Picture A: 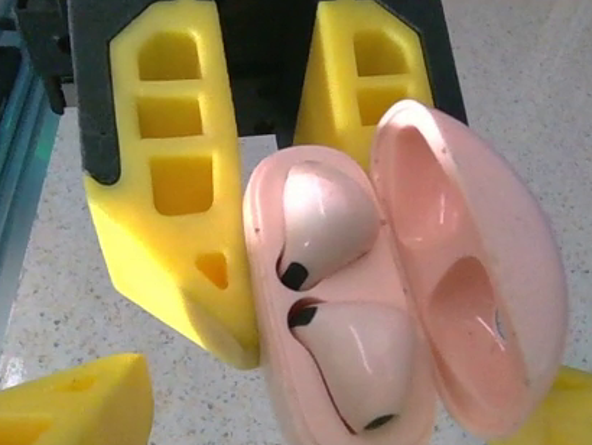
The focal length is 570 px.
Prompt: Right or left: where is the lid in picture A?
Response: right

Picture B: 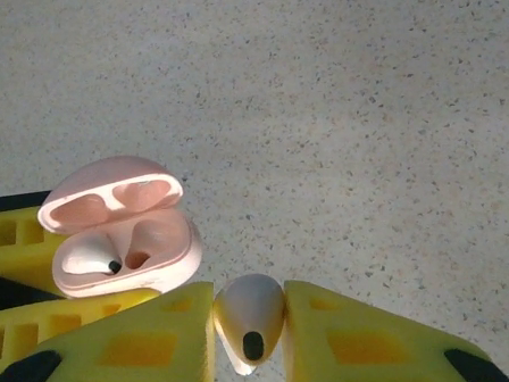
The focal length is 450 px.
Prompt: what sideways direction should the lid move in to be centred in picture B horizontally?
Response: right

